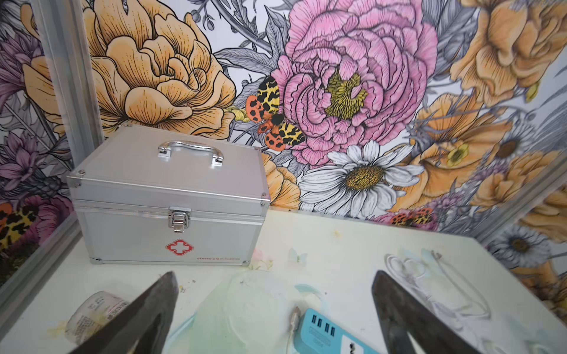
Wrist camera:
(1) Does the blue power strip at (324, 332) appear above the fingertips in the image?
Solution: no
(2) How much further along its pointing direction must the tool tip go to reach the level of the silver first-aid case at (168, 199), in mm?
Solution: 152
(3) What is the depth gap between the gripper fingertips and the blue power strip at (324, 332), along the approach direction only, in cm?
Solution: 10.7
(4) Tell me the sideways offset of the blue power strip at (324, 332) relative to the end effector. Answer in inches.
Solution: right: 2.9
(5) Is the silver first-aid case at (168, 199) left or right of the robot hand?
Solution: left
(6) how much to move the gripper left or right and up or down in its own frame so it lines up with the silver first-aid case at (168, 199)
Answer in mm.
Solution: left: 140 / down: 58
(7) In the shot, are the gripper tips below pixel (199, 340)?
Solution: no
